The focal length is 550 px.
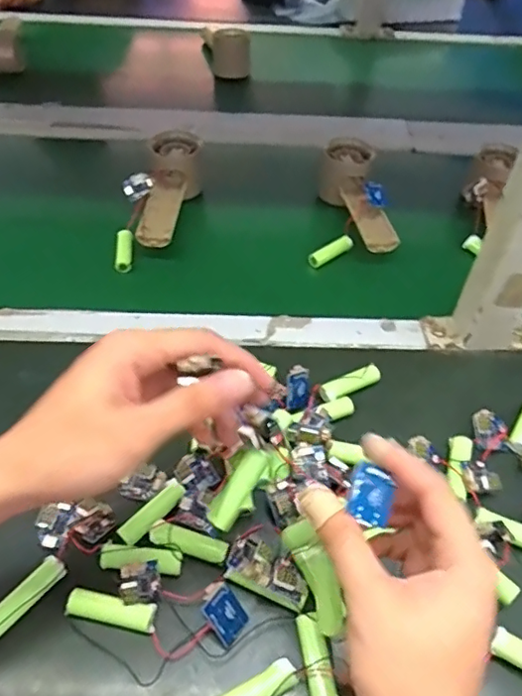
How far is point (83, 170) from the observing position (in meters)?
0.95

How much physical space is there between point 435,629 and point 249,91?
0.85m

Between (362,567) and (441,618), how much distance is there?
38 mm

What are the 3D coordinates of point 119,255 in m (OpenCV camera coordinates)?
(-0.137, -0.090, 0.536)

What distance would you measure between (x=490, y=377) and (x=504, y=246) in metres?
0.11

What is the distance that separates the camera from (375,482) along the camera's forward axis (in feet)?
0.91

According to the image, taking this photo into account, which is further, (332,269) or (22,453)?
(332,269)

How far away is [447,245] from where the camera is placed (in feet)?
2.37

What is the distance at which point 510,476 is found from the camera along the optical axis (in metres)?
0.40

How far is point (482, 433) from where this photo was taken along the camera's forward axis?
16.31 inches

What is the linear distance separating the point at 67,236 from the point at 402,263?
2.206ft

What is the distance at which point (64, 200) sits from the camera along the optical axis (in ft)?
3.27

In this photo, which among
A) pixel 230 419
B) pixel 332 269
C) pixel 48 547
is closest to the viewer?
pixel 230 419

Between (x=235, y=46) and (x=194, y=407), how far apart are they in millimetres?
727

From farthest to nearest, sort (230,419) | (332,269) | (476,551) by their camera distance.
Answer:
(332,269)
(230,419)
(476,551)

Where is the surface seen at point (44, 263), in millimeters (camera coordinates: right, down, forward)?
(-441, -173, 1126)

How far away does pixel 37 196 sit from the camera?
3.166 feet

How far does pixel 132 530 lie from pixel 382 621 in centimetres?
17.9

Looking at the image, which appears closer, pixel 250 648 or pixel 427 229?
pixel 250 648

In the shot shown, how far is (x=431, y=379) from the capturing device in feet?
1.51

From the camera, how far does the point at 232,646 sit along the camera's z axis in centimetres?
32.7

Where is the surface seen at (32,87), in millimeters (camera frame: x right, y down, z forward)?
(-344, -391, 831)
